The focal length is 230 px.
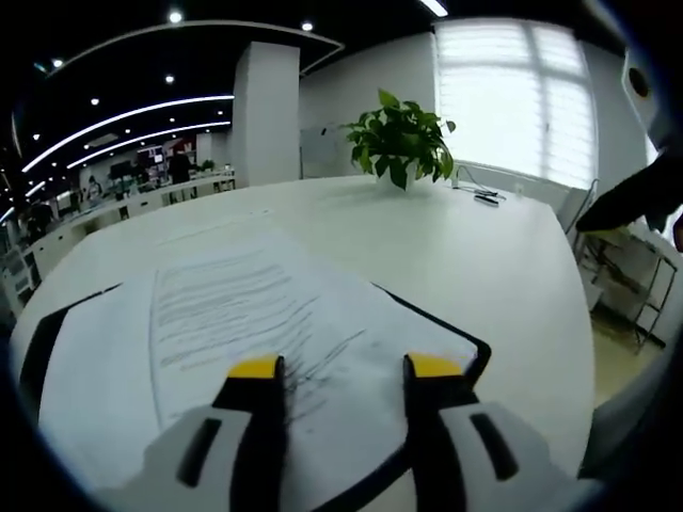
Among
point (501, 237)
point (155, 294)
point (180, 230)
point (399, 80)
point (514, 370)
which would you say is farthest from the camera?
point (399, 80)

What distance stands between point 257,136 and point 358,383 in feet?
9.405

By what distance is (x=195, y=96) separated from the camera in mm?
3078

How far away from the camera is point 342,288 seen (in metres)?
0.190

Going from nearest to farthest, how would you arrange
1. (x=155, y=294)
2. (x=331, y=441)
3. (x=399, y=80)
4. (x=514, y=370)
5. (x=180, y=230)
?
(x=331, y=441) < (x=514, y=370) < (x=155, y=294) < (x=180, y=230) < (x=399, y=80)

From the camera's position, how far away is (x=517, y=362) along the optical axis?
0.367 ft

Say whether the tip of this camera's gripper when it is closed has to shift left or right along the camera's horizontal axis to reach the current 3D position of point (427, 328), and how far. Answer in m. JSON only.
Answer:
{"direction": "right", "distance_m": 0.054}

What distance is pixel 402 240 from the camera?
324mm

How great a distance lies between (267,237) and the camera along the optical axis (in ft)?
1.031

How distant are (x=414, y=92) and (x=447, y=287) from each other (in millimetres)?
2718

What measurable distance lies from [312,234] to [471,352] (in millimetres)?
279

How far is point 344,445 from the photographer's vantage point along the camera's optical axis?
2.83 inches

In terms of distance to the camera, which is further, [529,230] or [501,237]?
[529,230]

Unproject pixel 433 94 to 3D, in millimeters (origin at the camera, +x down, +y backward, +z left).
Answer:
(-1765, -1847, -981)

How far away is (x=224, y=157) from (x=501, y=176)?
281.00 inches

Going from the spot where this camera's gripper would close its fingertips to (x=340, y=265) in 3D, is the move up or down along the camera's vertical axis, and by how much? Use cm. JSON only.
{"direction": "up", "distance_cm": 4.8}

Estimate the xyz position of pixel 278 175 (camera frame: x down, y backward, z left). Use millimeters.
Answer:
(-1039, -2696, 856)

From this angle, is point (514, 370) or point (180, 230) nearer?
point (514, 370)

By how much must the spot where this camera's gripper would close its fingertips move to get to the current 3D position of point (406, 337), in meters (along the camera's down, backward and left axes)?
(-0.006, -0.018, -0.036)

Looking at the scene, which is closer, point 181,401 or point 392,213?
point 181,401

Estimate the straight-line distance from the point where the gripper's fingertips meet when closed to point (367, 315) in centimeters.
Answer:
4.6

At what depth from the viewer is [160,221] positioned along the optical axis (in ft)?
1.615

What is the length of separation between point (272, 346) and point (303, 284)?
0.076 metres

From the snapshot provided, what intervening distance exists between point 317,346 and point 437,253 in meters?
0.215

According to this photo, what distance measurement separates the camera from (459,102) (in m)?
1.693

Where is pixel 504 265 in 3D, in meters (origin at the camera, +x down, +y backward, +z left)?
(0.013, -0.248, -0.216)

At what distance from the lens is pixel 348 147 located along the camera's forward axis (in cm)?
289.0
